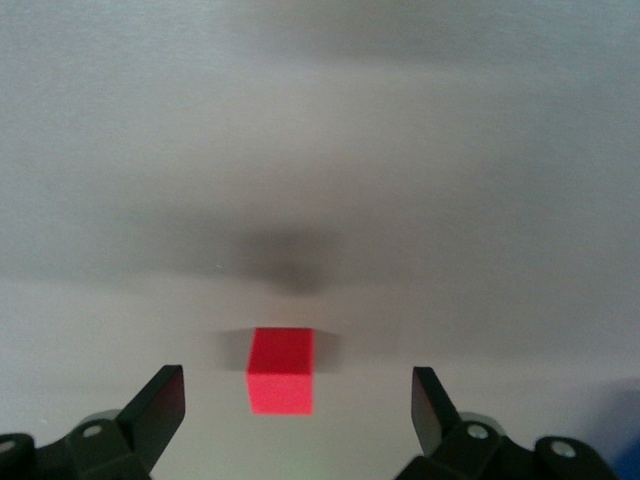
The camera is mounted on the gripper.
width (the red cube) (centimeters): 3
